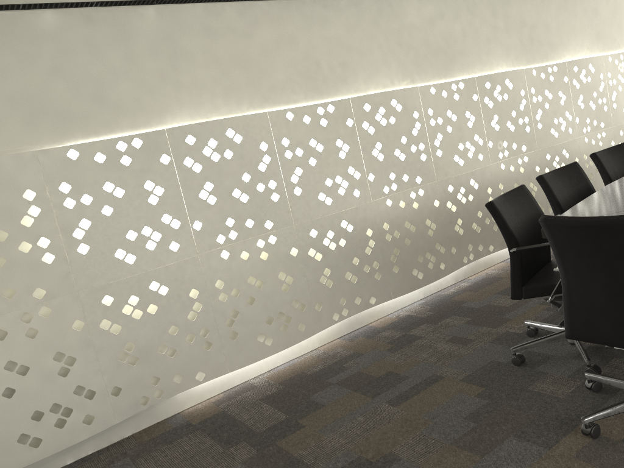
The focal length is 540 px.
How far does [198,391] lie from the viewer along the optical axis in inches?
111

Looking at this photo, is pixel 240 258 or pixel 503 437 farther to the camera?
pixel 240 258

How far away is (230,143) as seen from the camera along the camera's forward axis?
2.86 metres

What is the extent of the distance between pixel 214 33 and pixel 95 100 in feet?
2.44

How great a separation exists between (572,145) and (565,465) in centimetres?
355

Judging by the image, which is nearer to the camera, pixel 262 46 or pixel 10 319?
pixel 10 319

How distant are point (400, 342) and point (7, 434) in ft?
6.36

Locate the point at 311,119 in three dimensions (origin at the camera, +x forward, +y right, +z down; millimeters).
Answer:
(3177, -2, -675)

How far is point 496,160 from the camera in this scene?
4.09 m

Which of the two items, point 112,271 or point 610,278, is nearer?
point 610,278

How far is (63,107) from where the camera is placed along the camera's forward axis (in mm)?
2481

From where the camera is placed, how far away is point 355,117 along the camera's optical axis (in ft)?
10.9

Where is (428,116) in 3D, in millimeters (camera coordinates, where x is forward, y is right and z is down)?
(3682, 795, -803)

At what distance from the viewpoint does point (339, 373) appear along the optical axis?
279 cm

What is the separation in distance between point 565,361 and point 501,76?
2.46m

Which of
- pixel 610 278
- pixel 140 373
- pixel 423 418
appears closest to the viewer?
pixel 610 278

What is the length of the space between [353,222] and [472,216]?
110cm

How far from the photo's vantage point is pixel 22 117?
7.84 ft

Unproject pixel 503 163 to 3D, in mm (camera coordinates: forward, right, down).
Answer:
(4138, 1463, -544)

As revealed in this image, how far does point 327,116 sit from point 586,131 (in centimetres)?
280

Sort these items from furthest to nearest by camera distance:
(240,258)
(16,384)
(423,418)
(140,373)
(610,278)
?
(240,258)
(140,373)
(16,384)
(423,418)
(610,278)

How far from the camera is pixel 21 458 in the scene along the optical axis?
7.57 ft

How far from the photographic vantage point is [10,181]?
2.30 meters
